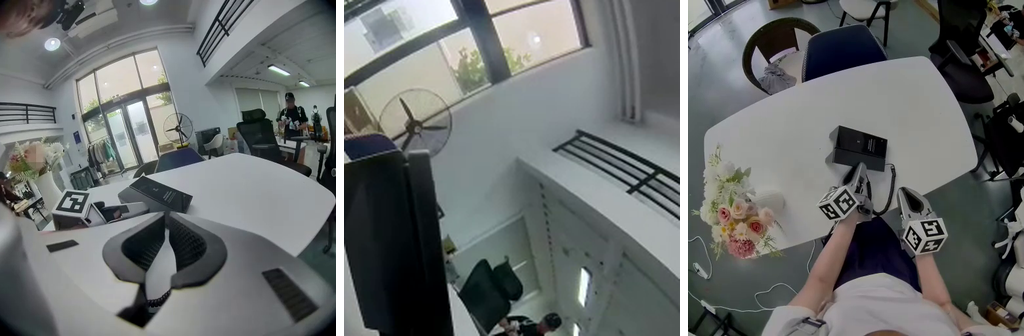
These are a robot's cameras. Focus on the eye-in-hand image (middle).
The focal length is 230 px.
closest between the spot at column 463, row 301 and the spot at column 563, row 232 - The spot at column 463, row 301
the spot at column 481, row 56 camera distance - 3.40 meters
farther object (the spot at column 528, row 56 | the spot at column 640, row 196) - The spot at column 528, row 56
